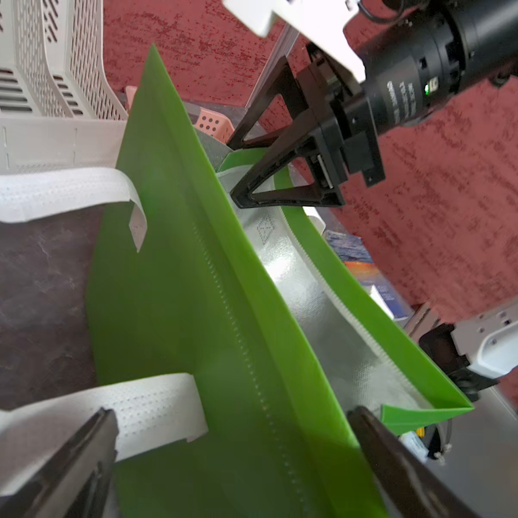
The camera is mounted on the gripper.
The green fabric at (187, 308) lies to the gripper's left.
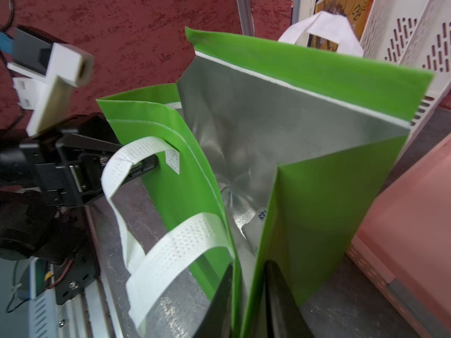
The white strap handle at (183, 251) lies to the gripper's left.
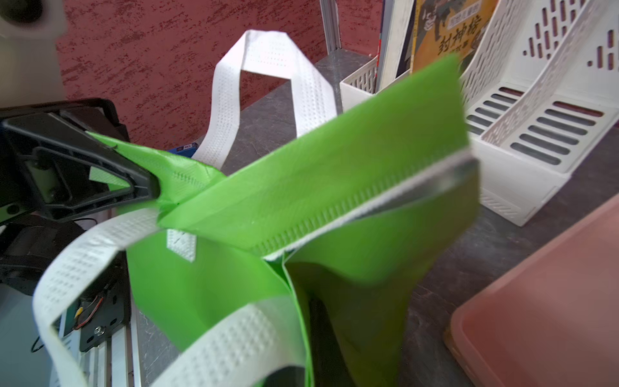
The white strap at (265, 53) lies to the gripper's left.
